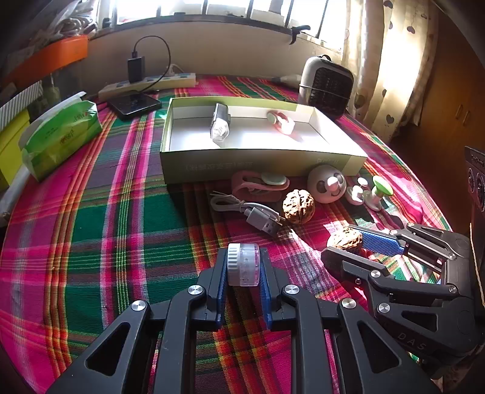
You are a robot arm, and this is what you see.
Q: Give me the range from the camera to the shallow green-sided box seen at column 191, row 128. In mm, please. No need to be exact. Digits only.
A: 233
Q: How wide is the walnut seen at column 299, row 204 from the gripper's point of view (mm)? No need to be exact. Digits only.
A: 27
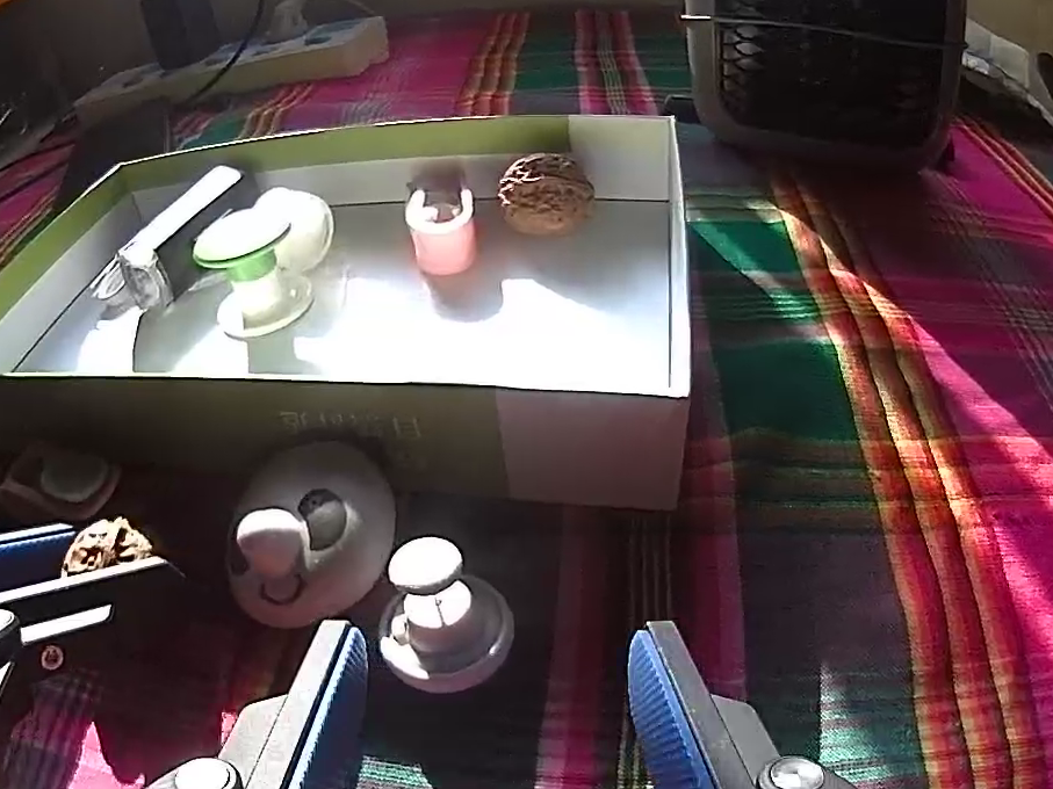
Q: Give me the range from the camera to the walnut seen at column 543, row 193. In mm, please. No need to be exact. Digits only.
A: 222
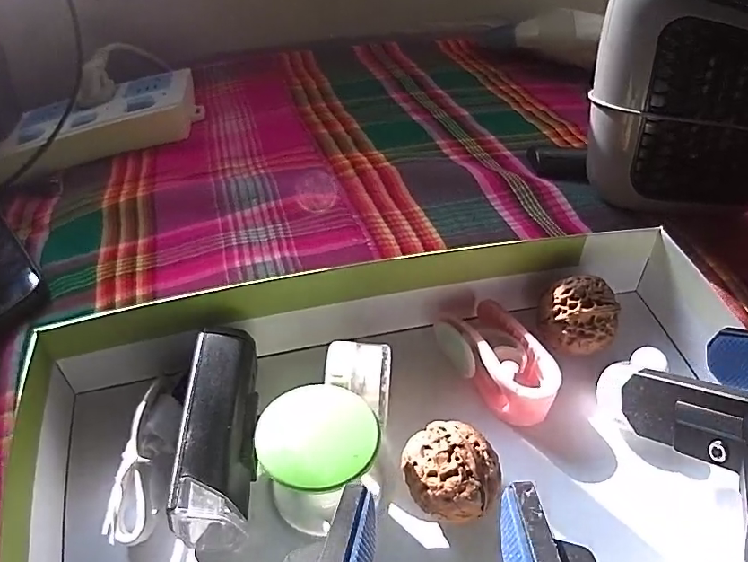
Q: Give me the range from the camera to the power strip. In mm, please. No need to be exact. Digits only.
A: 287
